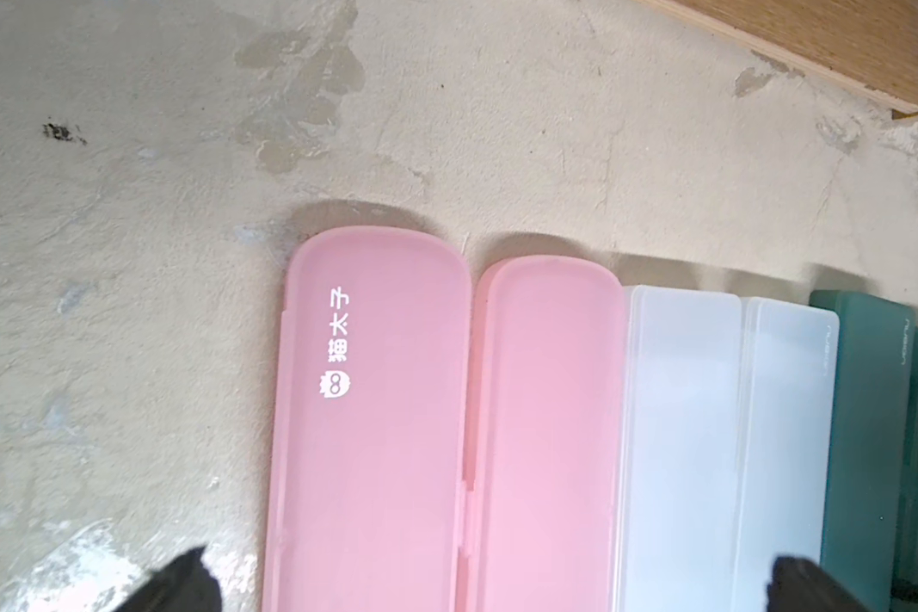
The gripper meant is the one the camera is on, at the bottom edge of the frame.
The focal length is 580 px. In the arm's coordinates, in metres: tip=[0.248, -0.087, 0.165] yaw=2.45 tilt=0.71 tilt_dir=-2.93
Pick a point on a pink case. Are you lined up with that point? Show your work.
Pink case: at (550, 313)
Going straight down, the gripper lands at: (332, 428)
Error right in the picture ≈ 0.097 m
Error up in the picture ≈ 0.038 m
Picture right, in the arm's axes = (cos(yaw), sin(yaw)) = (cos(2.45), sin(2.45)) = (-0.770, 0.638)
Picture up, in the arm's axes = (-sin(yaw), cos(yaw)) = (-0.638, -0.770)
Move = error right × picture right + error up × picture up = 0.097 × (-0.770, 0.638) + 0.038 × (-0.638, -0.770) = (-0.099, 0.033) m
Goal = tip + move = (0.248, -0.087) + (-0.099, 0.033) = (0.149, -0.054) m
Length of the move = √((-0.099)² + 0.033²) = 0.104 m
Lined up (within 0.02 m)? 0.104 ≥ 0.02, so no
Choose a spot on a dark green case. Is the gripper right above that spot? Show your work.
Dark green case: at (877, 324)
Going straight down, the gripper lands at: (332, 428)
Error right in the picture ≈ 0.334 m
Error up in the picture ≈ 0.030 m
Picture right, in the arm's axes = (cos(yaw), sin(yaw)) = (cos(2.45), sin(2.45)) = (-0.770, 0.638)
Picture up, in the arm's axes = (-sin(yaw), cos(yaw)) = (-0.638, -0.770)
Move = error right × picture right + error up × picture up = 0.334 × (-0.770, 0.638) + 0.030 × (-0.638, -0.770) = (-0.276, 0.190) m
Goal = tip + move = (0.248, -0.087) + (-0.276, 0.190) = (-0.028, 0.103) m
Length of the move = √((-0.276)² + 0.190²) = 0.335 m
Lined up (within 0.02 m)? 0.335 ≥ 0.02, so no
